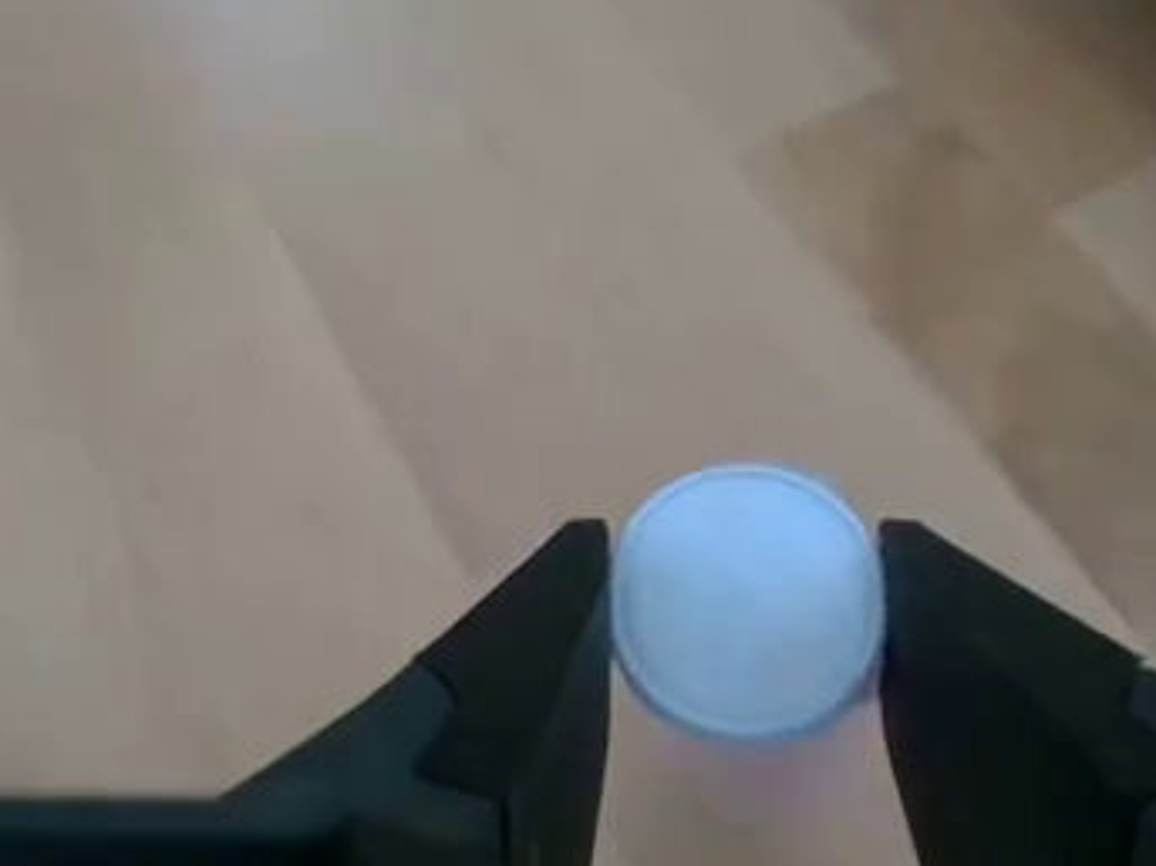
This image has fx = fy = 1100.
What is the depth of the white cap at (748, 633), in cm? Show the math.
Real span: about 2.5 cm
Edges: (748, 466), (748, 739)
Span in the image = 739 - 466 = 273 px
Distance from the camera = focal length * real span / span in the image = 1100 * 2.5 / 273 = 10.1 cm
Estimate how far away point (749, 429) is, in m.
0.21
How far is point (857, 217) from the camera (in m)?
0.23
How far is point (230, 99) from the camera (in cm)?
24.7
